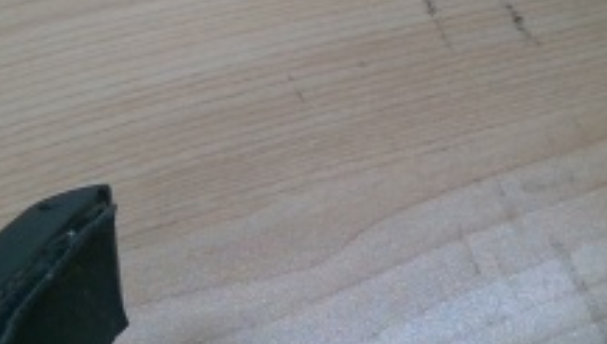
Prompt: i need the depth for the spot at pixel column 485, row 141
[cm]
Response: 14.8 centimetres

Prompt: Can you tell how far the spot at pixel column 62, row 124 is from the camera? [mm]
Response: 157 millimetres

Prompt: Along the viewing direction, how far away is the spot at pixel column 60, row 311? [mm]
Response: 74 millimetres

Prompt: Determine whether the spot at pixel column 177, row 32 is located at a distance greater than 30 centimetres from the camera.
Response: no

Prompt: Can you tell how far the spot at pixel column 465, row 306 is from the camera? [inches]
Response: 5.0 inches

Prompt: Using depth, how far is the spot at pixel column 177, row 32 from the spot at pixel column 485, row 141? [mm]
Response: 89 millimetres

